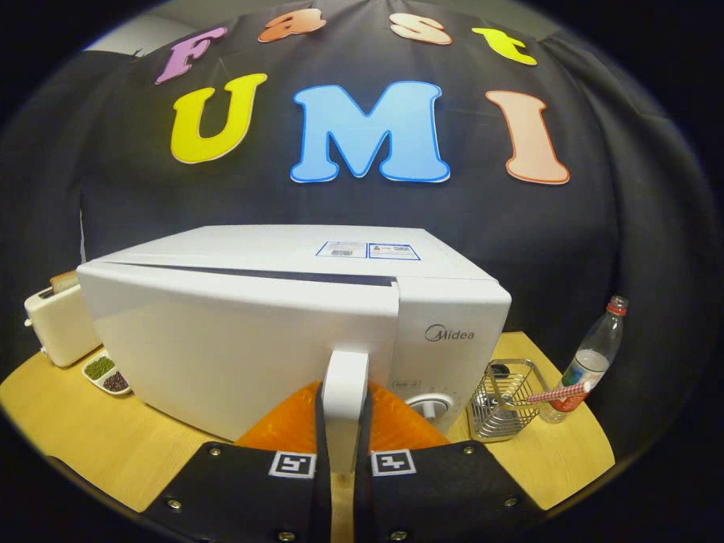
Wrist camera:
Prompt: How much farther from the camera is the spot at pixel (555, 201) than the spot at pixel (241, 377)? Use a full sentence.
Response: Along the optical axis, the spot at pixel (555, 201) lies beyond the spot at pixel (241, 377) by 278 mm.

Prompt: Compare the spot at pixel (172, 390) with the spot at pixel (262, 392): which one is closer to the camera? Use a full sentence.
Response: Of the spot at pixel (172, 390) and the spot at pixel (262, 392), nearest the camera position is the spot at pixel (262, 392).

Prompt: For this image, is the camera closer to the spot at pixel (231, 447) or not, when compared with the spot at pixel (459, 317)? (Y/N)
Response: Y

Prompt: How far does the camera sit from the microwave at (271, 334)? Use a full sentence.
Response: From where the picture was taken, the microwave at (271, 334) is about 123 mm away.

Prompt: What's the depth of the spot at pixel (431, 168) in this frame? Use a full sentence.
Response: In camera coordinates, the spot at pixel (431, 168) has a depth of 476 mm.

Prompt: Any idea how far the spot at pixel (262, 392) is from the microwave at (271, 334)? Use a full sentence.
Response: The distance of the spot at pixel (262, 392) from the microwave at (271, 334) is about 55 mm.

